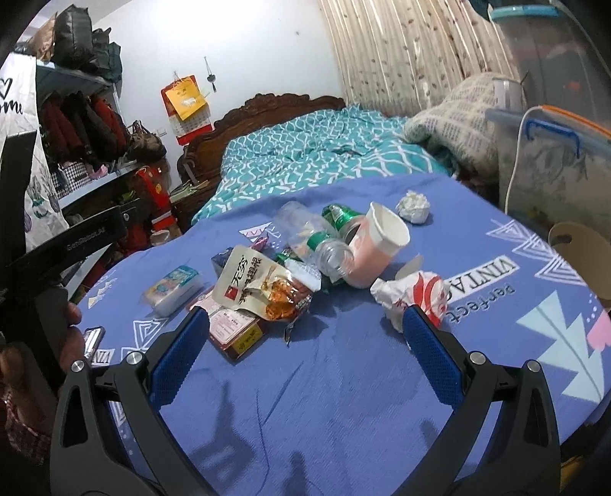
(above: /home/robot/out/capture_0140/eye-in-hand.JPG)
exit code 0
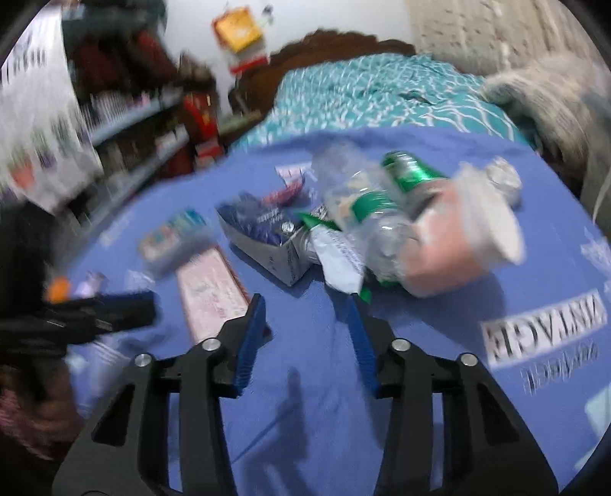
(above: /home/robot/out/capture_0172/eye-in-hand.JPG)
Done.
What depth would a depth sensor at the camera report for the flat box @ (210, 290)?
19.3 cm.
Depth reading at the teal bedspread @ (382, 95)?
86.9 cm.
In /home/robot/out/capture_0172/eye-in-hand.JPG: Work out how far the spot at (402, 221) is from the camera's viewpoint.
14.1 cm.
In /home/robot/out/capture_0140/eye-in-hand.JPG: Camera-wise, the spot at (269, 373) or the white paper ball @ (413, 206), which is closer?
The spot at (269, 373).
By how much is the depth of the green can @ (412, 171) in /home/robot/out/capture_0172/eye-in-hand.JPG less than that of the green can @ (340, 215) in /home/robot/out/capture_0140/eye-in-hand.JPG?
13.8 cm.
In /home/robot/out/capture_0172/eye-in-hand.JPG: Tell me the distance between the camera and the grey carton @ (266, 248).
18.8 cm.
